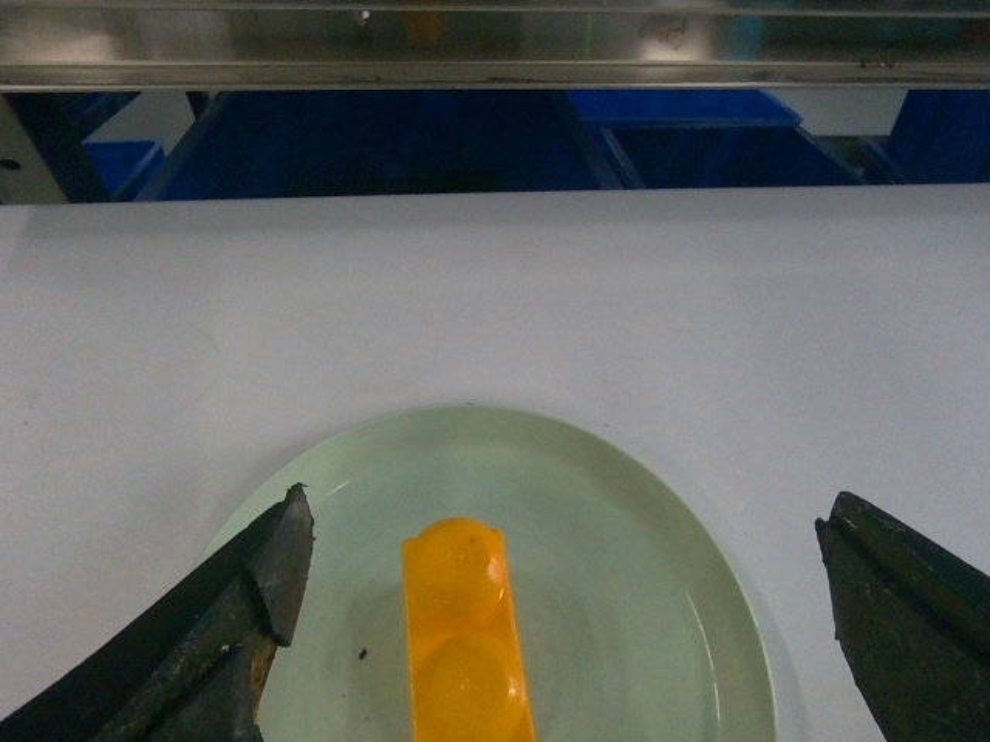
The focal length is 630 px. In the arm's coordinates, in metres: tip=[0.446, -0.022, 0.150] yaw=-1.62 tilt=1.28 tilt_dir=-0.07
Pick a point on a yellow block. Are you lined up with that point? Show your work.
Yellow block: at (464, 634)
Where the gripper would land if lowered vertically: (537, 680)
Gap right in the picture ≈ -0.017 m
Gap up in the picture ≈ 0.008 m
Picture right, in the arm's axes = (cos(yaw), sin(yaw)) = (cos(-1.62), sin(-1.62)) = (-0.049, -0.999)
Picture up, in the arm's axes = (-sin(yaw), cos(yaw)) = (0.999, -0.049)
Move = gap right × picture right + gap up × picture up = -0.017 × (-0.049, -0.999) + 0.008 × (0.999, -0.049) = (0.009, 0.017) m
Target = tip + move = (0.446, -0.022) + (0.009, 0.017) = (0.455, -0.005) m
Length of the move = √(0.009² + 0.017²) = 0.019 m
Lined up (within 0.02 m)? 0.019 < 0.02, so yes
